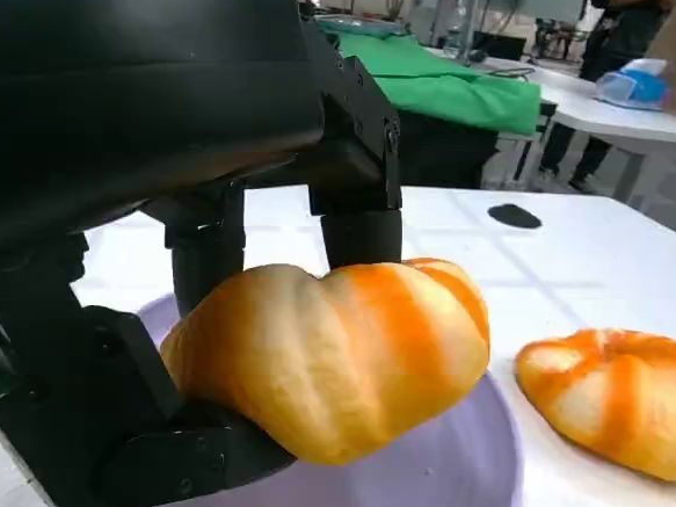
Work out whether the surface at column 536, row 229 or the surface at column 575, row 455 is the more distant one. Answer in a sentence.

That would be the surface at column 536, row 229.

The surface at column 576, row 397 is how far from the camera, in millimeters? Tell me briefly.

Estimated at 219 mm.

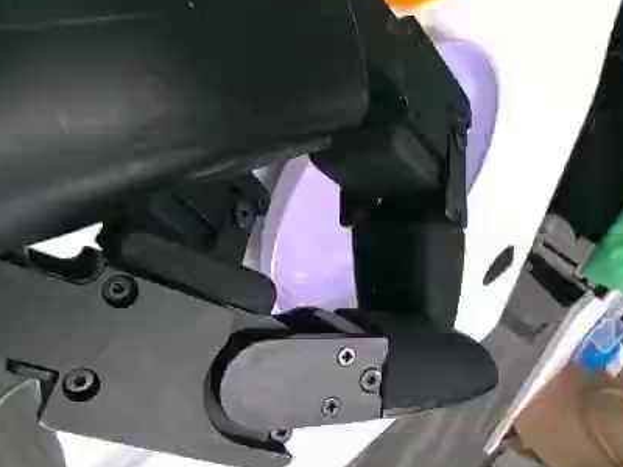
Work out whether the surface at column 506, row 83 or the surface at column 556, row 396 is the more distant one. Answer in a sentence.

That would be the surface at column 556, row 396.

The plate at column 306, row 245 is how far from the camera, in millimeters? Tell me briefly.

Estimated at 373 mm.

